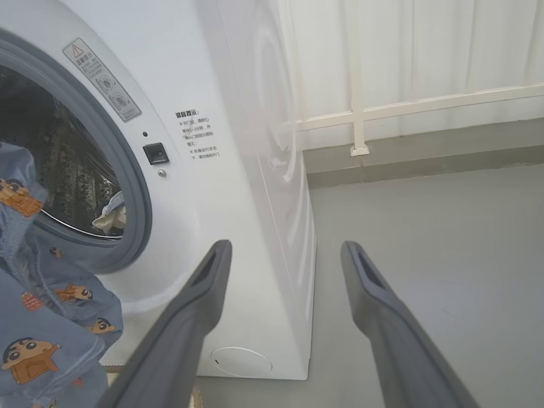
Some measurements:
Which of the two, the spot at pixel column 114, row 156 or the spot at pixel column 396, row 22, is further from the camera? spot at pixel column 396, row 22
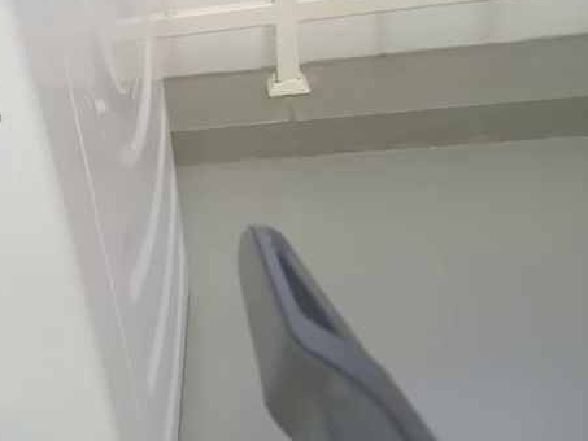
Which of the two, the spot at pixel column 121, row 361 or the spot at pixel column 148, row 317, is further from the camera? spot at pixel column 148, row 317
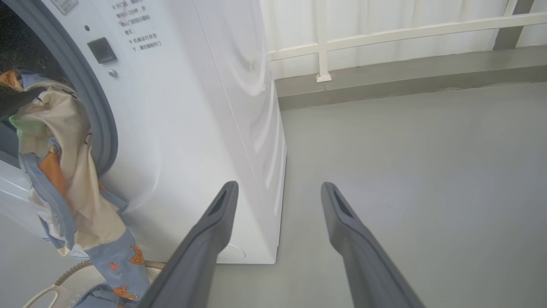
Which of the two, the big white washing machine at column 192, row 107 or the spot at pixel column 261, row 273, is further from the camera? spot at pixel column 261, row 273
